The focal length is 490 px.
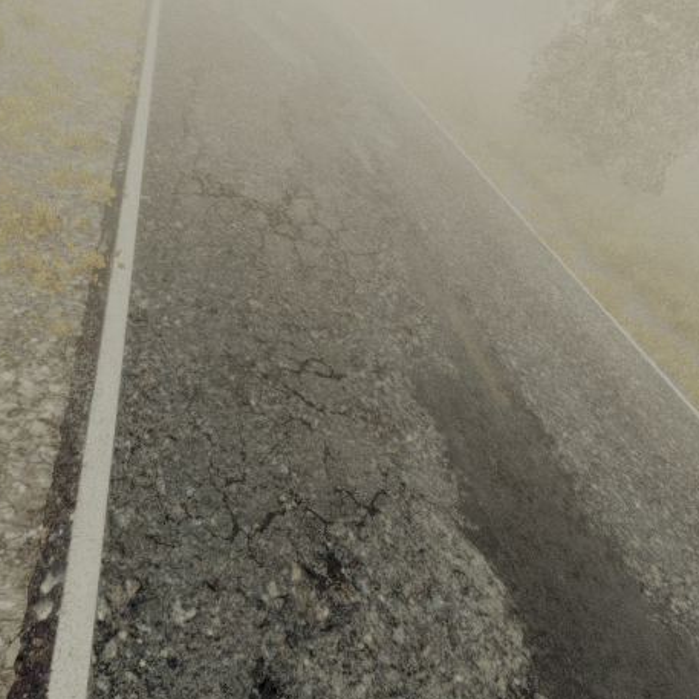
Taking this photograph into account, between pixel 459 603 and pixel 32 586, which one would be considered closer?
pixel 32 586

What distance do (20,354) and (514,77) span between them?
1220 inches

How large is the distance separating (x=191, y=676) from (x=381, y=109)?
1226cm

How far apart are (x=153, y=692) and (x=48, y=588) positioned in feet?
2.51

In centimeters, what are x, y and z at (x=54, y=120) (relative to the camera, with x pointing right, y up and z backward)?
(-378, 290, -609)

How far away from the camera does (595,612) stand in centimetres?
352

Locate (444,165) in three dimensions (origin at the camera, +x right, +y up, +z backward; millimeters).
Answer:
(1865, 3715, -10733)

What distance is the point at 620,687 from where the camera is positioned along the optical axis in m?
3.15

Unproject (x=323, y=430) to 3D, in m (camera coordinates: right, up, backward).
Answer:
(-0.22, -0.64, -3.76)

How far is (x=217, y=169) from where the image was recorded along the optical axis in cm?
643

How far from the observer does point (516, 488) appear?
4.14 meters

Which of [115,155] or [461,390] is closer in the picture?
[461,390]

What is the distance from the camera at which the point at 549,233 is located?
435 inches

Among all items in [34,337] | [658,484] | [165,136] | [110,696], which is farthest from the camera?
[165,136]

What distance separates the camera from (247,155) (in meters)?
7.08

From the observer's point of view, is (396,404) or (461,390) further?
(461,390)

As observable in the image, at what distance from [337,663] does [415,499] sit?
4.38 feet

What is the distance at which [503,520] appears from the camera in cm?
381

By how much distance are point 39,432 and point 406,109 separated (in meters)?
12.7

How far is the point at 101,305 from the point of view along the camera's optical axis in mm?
3891

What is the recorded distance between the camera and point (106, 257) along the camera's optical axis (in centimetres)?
438

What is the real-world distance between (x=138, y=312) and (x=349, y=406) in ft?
6.33

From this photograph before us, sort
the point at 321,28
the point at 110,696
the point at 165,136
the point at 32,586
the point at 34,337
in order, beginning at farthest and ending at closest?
the point at 321,28 → the point at 165,136 → the point at 34,337 → the point at 32,586 → the point at 110,696
